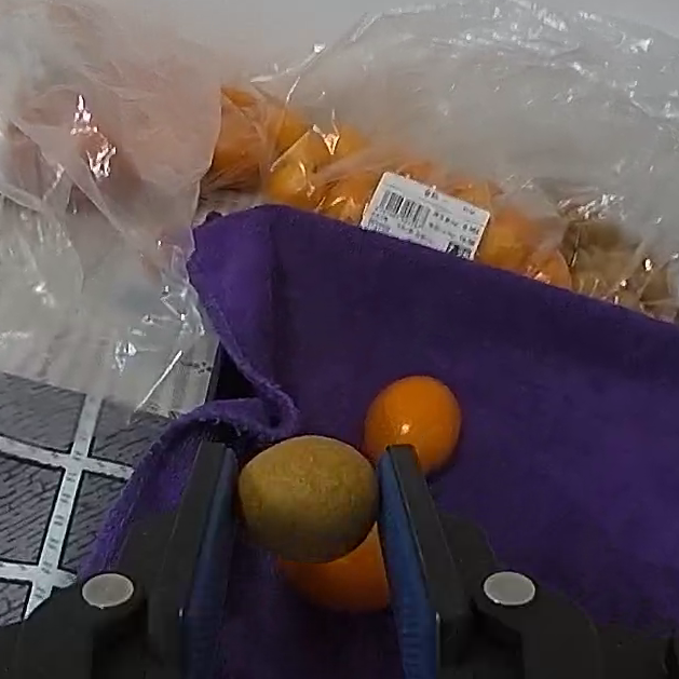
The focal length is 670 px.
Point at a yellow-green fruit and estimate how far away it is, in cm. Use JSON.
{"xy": [306, 492], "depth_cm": 10.7}
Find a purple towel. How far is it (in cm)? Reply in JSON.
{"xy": [612, 434], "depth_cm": 26.4}
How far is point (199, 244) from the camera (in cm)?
24.1
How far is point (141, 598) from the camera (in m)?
0.08
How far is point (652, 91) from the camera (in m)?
0.29
